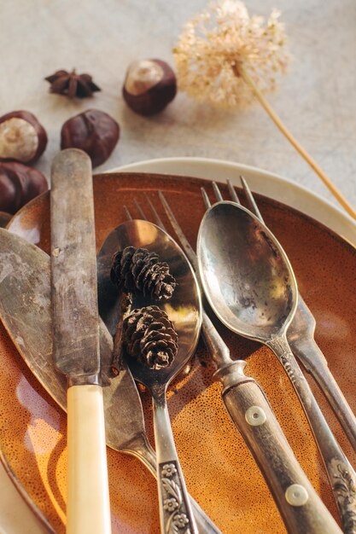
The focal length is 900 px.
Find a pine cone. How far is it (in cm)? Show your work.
Pixel: (150, 337)
Opposite edges: (137, 309), (166, 366)
Span in pixels = √((166 - 137)² + (366 - 309)²) = 64 px
True span ≈ 2.4 cm
Distance from the camera = focal length · true span / span in pixels = 900 · 2.4 / 64 = 33.8 cm
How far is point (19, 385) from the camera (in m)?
0.340
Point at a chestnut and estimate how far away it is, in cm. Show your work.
Pixel: (91, 135)
Opposite edges: (61, 128), (118, 140)
Span in pixels = √((118 - 61)² + (140 - 128)²) = 58 px
True span ≈ 2.9 cm
Distance from the camera = focal length · true span / span in pixels = 900 · 2.9 / 58 = 45.0 cm
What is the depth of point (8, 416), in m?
0.333
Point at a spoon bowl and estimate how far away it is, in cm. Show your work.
Pixel: (172, 307)
Opposite edges: (130, 222), (176, 374)
Span in pixels = √((176 - 130)² + (374 - 222)²) = 159 px
True span ≈ 6.4 cm
Distance from the camera = focal length · true span / span in pixels = 900 · 6.4 / 159 = 36.2 cm
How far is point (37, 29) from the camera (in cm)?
52.3
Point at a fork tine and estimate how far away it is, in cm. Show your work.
Pixel: (179, 232)
Opposite edges: (159, 191), (197, 271)
Span in pixels = √((197 - 159)² + (271 - 191)²) = 89 px
True span ≈ 3.8 cm
Distance from the camera = focal length · true span / span in pixels = 900 · 3.8 / 89 = 38.4 cm
